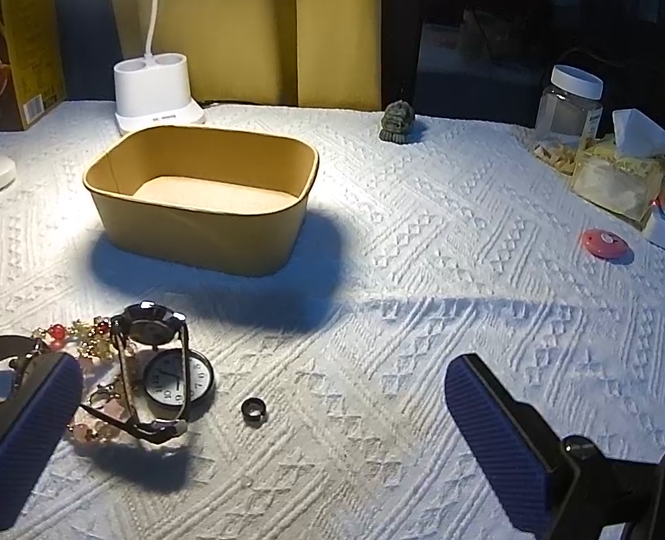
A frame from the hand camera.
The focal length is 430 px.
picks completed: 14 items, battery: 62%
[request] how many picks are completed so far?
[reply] 14 items have been picked so far.
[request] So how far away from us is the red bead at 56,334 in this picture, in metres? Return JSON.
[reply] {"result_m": 0.218}
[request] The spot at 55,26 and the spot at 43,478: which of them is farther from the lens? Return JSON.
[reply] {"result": "spot at 55,26"}
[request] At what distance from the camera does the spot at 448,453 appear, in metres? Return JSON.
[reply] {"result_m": 0.204}
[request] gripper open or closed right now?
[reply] open
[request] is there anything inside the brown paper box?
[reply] no, looks empty
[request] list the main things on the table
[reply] brown box, watches, beaded jewelry, black ring, small figurine, clear jar, tissue pack, pink oval object, white device
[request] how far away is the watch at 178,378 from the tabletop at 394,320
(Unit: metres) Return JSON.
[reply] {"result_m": 0.135}
